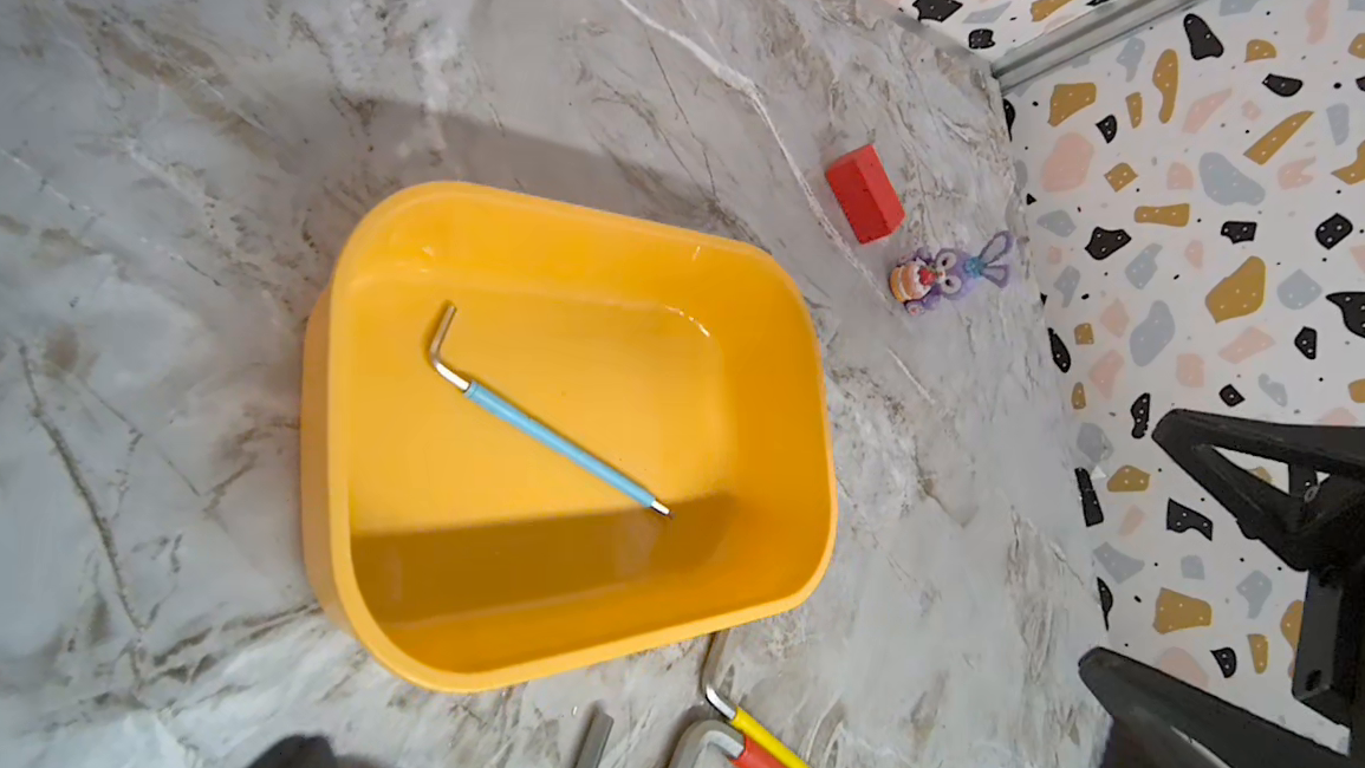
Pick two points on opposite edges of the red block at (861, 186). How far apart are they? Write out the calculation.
Actual size ~ 6.0 cm
Endpoints: (846, 155), (885, 236)
Size in pixels = sqrt((885 - 846)**2 + (236 - 155)**2) = 90 px
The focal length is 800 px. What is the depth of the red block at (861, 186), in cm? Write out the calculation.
Depth = focal length * actual size / size in pixels = 800 * 6.0 / 90 = 53.3 cm
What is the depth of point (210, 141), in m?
0.289
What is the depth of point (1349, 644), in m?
0.254
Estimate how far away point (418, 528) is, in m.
0.310
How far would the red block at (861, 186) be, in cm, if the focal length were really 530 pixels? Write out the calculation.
Depth = focal length * actual size / size in pixels = 530 * 6.0 / 90 = 35.3 cm
